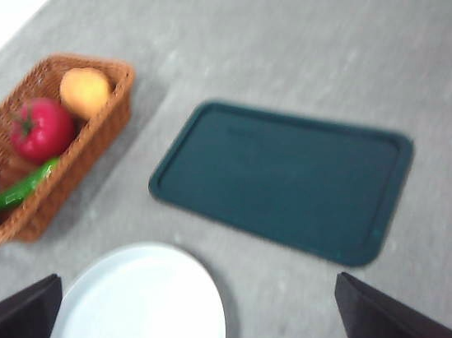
How much should the hand move up or down, in its own frame, to line up with the white plate at pixel (139, 329)? Use a full sentence. From the hand camera's perspective, the white plate at pixel (139, 329) is offset from the gripper centerline by 181 millimetres down.
From the tips of the fingers, how far is it to the green chili pepper at pixel (15, 195)? Reply in plain English. Straight-line range from the fingertips to the green chili pepper at pixel (15, 195): 419 millimetres.
How far into the scene is the white plate at pixel (139, 329), counting from the camera? Use a full sentence. Seen from the camera, the white plate at pixel (139, 329) lies at a depth of 364 millimetres.
How much lateral travel brings the tool tip in line with the white plate at pixel (139, 329)? Use a full sentence. With respect to the gripper tips, the lateral displacement of the white plate at pixel (139, 329) is 58 millimetres to the left.
